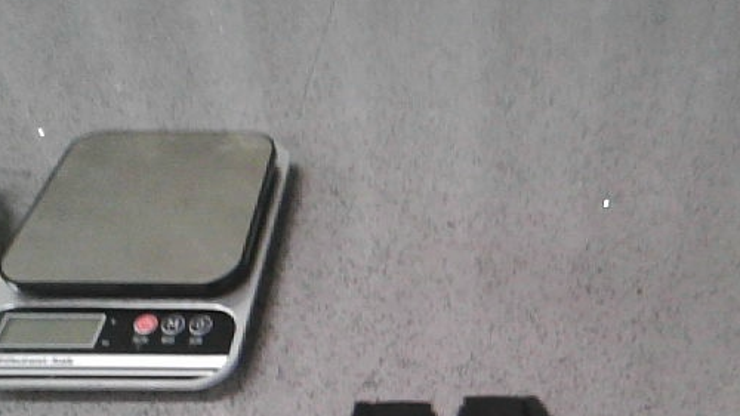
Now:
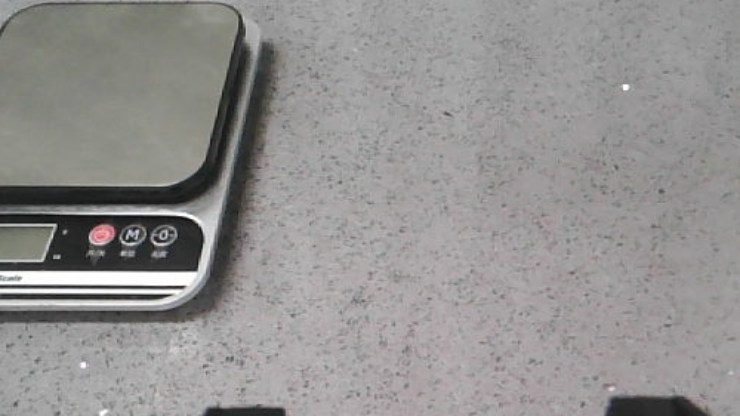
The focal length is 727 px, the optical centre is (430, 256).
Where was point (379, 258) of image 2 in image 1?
[389, 347]
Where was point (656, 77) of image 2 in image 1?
[633, 195]
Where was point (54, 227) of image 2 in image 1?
[103, 317]
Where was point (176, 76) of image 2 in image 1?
[216, 190]
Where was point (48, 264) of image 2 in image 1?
[97, 349]
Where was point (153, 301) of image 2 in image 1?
[188, 381]
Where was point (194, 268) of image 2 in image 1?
[226, 353]
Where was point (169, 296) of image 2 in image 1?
[203, 377]
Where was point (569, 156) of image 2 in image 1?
[557, 260]
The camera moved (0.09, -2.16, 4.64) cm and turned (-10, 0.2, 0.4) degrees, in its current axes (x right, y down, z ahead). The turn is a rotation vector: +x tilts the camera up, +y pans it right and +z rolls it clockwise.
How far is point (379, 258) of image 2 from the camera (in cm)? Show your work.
Same point in image 1: (389, 347)
Lens distortion: small
Without the rotation = (389, 347) rotated by (10, -0.2, -0.4) degrees = (387, 220)
Disparity in y = 220 - 258 = -38 px
Pixels from centre = 220 - 256 = -36 px
Depth = (focal length × move down - pixels from centre × move ahead) / disparity = (727 × (-2.16) - (-36) × 4.64) / (-38) = (-1570.32 - (-167.04)) / (-38) = -1403.28 / (-38) = 36.9 cm
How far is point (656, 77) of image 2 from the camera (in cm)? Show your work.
Same point in image 1: (633, 195)
Lens distortion: small
Without the rotation = (633, 195) rotated by (10, -0.2, -0.4) degrees = (636, 63)
Disparity in x = 636 - 656 = -20 px
Pixels from centre = 636 - 430 = 206 px
Depth = (focal length × move right - pixels from centre × move ahead) / disparity = (727 × 0.09 - 206 × 4.64) / (-20) = (65.43 - 955.84) / (-20) = -890.41 / (-20) = 44.5 cm
